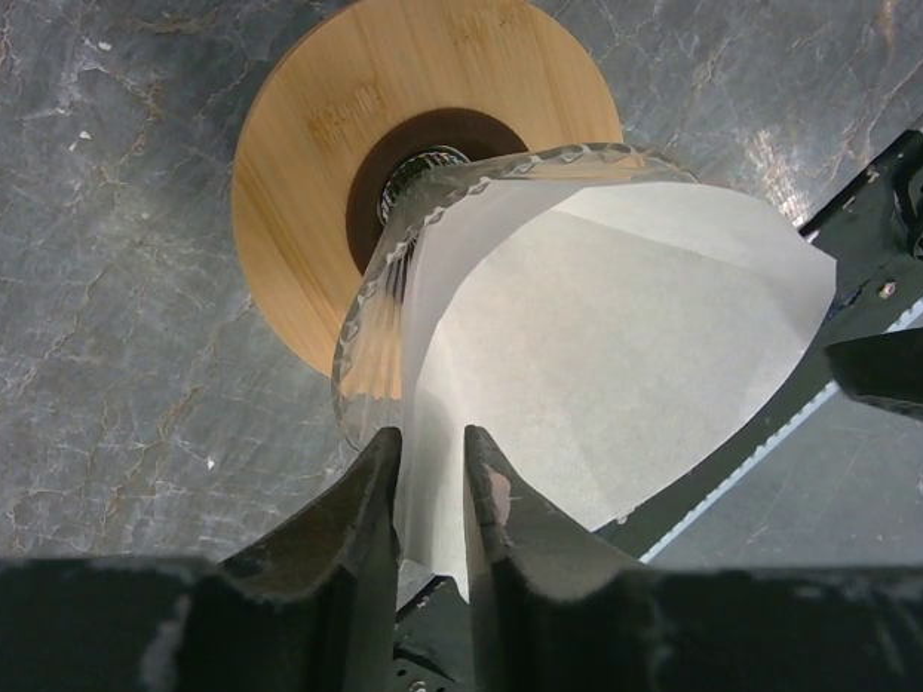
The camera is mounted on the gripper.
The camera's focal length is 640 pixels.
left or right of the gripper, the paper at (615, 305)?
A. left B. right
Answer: B.
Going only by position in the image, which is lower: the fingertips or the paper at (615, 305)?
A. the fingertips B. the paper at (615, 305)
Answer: A.
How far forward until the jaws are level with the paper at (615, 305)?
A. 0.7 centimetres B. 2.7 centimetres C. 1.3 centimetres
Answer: B.
